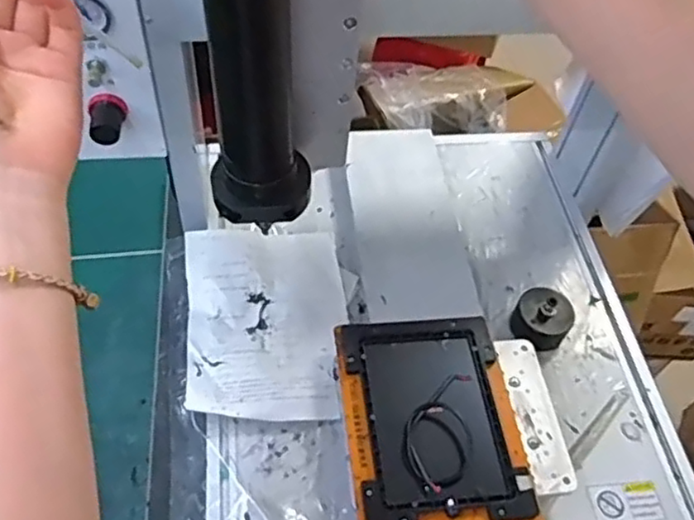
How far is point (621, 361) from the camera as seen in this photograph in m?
0.719

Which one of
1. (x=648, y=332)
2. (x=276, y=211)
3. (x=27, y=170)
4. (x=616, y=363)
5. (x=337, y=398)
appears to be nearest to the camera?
(x=27, y=170)

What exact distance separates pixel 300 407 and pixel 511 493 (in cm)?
20.7

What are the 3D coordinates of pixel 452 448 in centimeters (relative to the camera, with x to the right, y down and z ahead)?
(9.1, 16.5, 58.4)

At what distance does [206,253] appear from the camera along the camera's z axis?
71.8 centimetres

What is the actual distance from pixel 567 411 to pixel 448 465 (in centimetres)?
17.3

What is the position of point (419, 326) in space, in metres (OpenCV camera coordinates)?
(0.072, 0.066, 0.659)

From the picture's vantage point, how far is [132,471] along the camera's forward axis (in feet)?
2.607

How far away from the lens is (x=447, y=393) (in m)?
0.613

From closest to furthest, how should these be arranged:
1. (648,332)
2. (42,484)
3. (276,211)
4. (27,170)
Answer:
(42,484) → (27,170) → (276,211) → (648,332)

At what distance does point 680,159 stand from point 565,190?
0.588 meters

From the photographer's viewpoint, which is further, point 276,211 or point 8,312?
point 276,211

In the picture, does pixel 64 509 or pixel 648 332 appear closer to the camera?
pixel 64 509

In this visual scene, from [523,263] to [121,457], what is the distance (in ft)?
1.773

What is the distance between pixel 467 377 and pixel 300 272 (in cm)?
21.9

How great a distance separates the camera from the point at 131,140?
64.2cm

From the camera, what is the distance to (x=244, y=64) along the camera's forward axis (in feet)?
1.403

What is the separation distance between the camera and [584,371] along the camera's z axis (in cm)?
70.9

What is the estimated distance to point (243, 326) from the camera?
686 millimetres

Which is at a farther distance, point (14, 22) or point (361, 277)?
point (361, 277)

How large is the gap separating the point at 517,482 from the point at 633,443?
168 mm

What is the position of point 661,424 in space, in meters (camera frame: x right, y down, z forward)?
(0.318, 0.167, 0.685)

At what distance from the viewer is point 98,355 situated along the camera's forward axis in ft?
2.818
